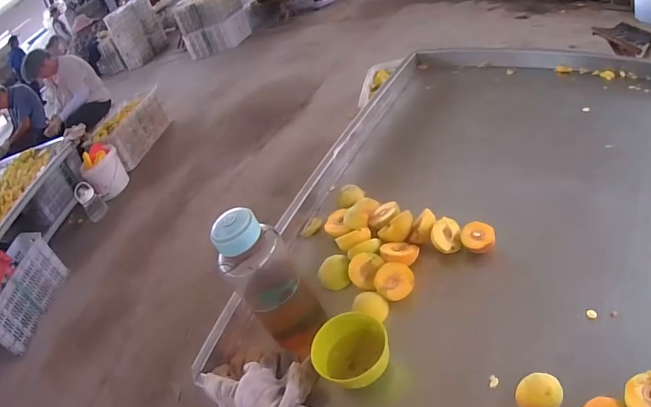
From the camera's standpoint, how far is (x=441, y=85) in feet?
3.993

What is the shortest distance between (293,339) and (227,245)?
0.734 ft

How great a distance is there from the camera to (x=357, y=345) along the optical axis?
25.60 inches

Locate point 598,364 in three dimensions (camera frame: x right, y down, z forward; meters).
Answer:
(0.367, 0.214, 0.510)

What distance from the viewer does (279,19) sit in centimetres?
394.3

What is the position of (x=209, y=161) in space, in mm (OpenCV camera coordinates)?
(-609, -229, 2321)

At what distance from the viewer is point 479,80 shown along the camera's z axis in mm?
1175

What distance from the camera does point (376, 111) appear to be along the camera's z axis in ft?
3.735

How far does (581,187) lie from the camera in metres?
0.762

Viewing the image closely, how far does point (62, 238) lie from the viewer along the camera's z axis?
2.519m

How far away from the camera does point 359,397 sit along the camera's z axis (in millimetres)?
634

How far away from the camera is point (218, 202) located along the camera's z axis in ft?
6.560

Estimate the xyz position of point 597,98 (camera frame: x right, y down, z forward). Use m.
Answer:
(0.647, -0.290, 0.963)
